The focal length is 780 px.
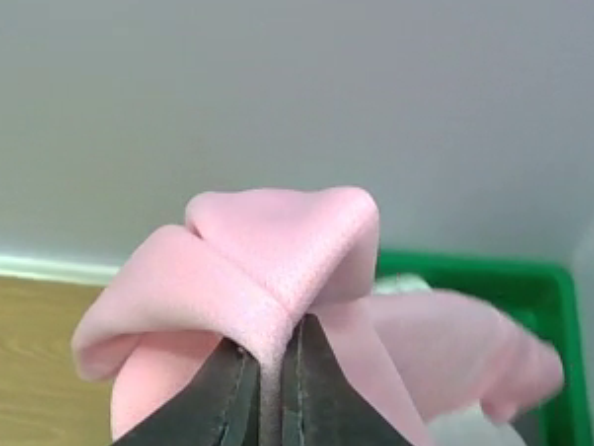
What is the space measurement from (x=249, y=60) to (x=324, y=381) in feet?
1.222

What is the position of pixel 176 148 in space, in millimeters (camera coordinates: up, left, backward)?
(51, 83, -539)

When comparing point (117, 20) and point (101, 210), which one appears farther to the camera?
point (101, 210)

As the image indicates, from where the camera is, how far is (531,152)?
19.58 inches

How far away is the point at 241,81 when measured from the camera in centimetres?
47.5

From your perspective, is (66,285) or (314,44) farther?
(66,285)

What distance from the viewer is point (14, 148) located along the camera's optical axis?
1.845 ft

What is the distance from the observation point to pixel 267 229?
14.7 centimetres

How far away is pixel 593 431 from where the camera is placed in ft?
1.798

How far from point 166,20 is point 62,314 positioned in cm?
33.7

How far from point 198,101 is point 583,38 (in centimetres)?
23.0

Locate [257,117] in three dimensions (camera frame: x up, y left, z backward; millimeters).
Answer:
(67, 25, -501)

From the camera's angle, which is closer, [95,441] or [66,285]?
[95,441]

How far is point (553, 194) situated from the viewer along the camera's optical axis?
0.531 meters

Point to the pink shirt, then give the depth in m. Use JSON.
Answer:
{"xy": [273, 269], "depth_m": 0.137}

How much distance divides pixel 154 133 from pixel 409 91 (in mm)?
175

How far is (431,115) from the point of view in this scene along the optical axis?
0.479 metres

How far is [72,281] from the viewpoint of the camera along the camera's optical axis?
69.9 cm
